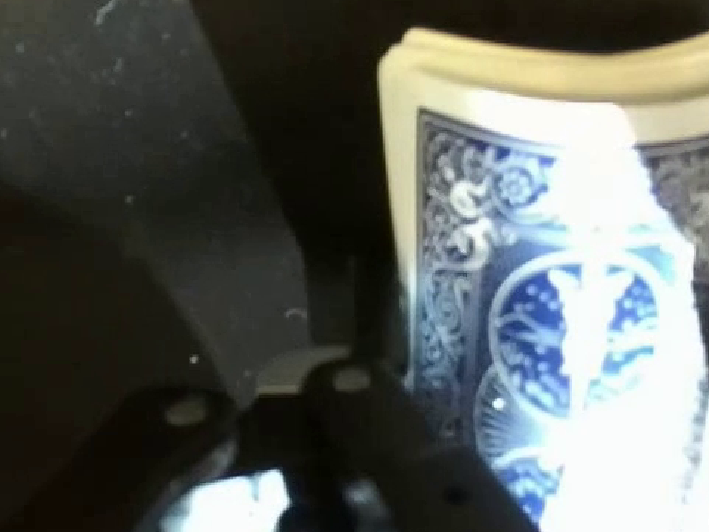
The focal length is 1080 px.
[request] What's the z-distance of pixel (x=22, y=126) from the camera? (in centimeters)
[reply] About 15.9 cm.
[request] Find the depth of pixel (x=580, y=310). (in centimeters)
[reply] About 14.1 cm.
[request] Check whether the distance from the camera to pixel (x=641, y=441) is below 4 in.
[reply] No.
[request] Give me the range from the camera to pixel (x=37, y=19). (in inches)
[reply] About 6.0 in.
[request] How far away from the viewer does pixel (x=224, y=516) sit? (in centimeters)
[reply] About 11.6 cm.
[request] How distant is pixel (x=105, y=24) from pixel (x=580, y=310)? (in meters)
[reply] About 0.077 m.
